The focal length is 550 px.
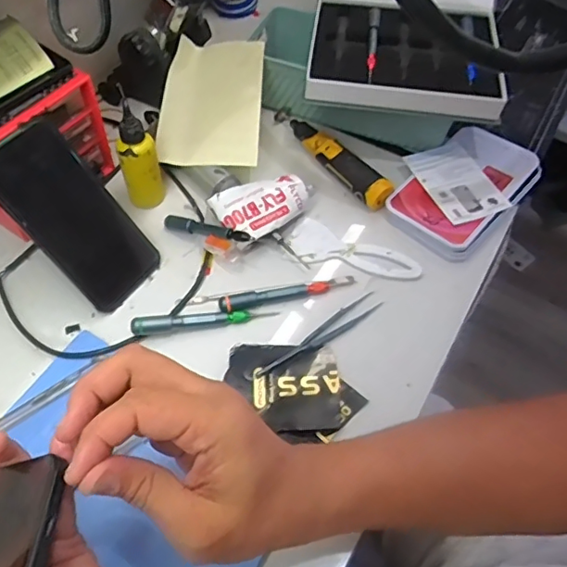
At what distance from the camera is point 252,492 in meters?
0.268

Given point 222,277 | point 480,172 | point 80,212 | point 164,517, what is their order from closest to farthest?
point 164,517 < point 80,212 < point 222,277 < point 480,172

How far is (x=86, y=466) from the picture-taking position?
0.257 m

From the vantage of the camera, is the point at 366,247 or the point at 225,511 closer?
the point at 225,511

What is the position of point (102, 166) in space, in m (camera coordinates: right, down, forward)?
(-0.188, -0.122, 0.553)

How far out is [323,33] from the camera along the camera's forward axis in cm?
56.1

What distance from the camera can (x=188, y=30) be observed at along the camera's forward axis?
59.3 cm

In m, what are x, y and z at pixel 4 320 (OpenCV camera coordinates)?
(-0.241, 0.031, 0.462)

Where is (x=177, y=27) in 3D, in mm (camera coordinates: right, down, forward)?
(-111, -269, 555)

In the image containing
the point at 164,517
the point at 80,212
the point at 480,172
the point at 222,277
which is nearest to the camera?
the point at 164,517

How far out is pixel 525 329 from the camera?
1.388m

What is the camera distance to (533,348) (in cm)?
138.4

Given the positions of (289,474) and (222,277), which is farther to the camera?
(222,277)

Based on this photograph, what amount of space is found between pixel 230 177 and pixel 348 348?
204 mm

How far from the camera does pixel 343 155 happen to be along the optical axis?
22.09 inches

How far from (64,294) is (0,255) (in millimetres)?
78

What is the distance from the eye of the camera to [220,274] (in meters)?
0.504

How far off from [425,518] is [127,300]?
29.7cm

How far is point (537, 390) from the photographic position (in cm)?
136.5

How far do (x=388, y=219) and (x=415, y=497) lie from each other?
0.949ft

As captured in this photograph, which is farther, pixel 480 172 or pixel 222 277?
pixel 480 172

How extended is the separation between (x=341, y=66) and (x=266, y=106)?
10.8cm

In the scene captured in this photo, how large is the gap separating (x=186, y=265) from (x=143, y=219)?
7.3cm
